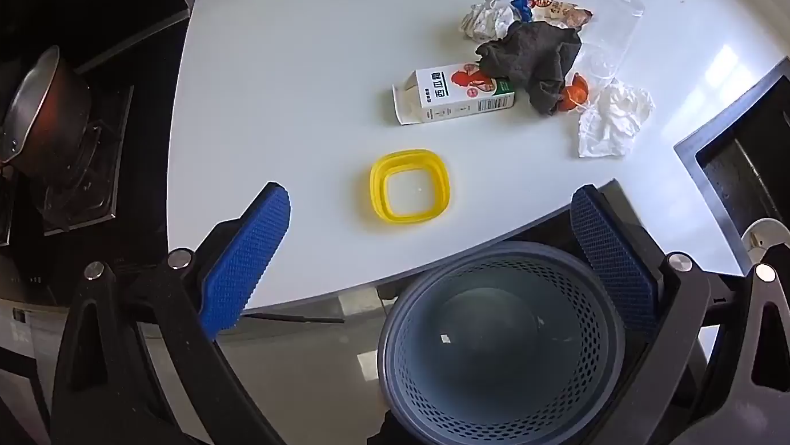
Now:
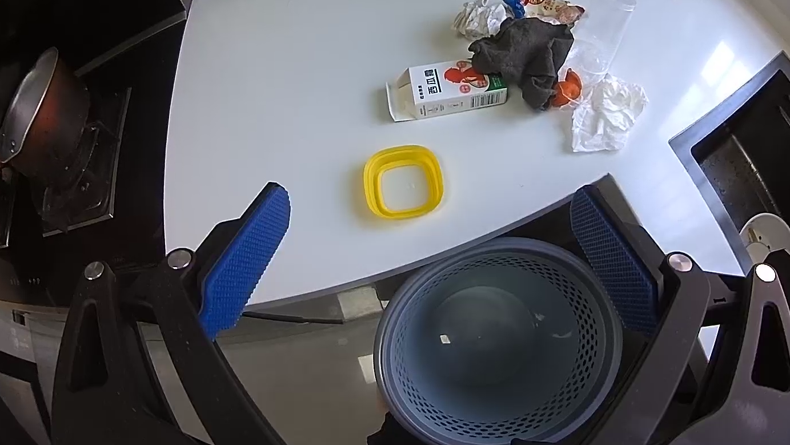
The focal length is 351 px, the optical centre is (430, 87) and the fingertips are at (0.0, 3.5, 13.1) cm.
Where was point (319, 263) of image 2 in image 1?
[325, 268]
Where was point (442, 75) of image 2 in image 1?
[449, 78]
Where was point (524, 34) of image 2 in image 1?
[533, 37]
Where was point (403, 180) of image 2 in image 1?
[409, 184]
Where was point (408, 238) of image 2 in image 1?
[414, 242]
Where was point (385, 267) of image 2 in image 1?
[391, 272]
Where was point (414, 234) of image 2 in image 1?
[420, 238]
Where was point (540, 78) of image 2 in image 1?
[548, 82]
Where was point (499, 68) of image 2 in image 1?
[507, 72]
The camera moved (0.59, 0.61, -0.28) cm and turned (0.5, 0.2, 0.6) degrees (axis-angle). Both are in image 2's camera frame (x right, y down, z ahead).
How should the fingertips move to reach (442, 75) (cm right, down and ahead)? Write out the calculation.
Same point in image 1: (449, 78)
Lens distortion: small
Without the rotation = (449, 78) rotated by (-0.5, -0.2, -0.6) degrees = (448, 81)
Parallax in x = 448 - 442 = 6 px, too small to triangulate
Depth: about 37.5 cm
Right of the camera = (x - centre x) * depth / focal length = (442 - 430) * 37.5 / 351 = 1.3 cm
Down from the camera = (y - centre y) * depth / focal length = (75 - 87) * 37.5 / 351 = -1.3 cm
From the fingertips = (right, down, depth) - fingertips = (1.3, -1.3, 37.5) - (0.0, 3.5, 13.1) = (1.3, -4.8, 24.4) cm
Would the fingertips close on that exact spot? no
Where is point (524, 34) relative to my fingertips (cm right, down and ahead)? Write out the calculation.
Same point in image 1: (533, 37)
Lens distortion: small
Without the rotation = (533, 37) rotated by (-0.5, -0.2, -0.6) degrees = (531, 39)
Parallax in x = 531 - 524 = 7 px, too small to triangulate
Depth: about 36.1 cm
Right of the camera: about 10.0 cm
Down from the camera: about -5.7 cm
From the fingertips = (right, down, depth) - fingertips = (10.0, -5.7, 36.1) - (0.0, 3.5, 13.1) = (10.0, -9.2, 23.0) cm
Would the fingertips close on that exact spot? no
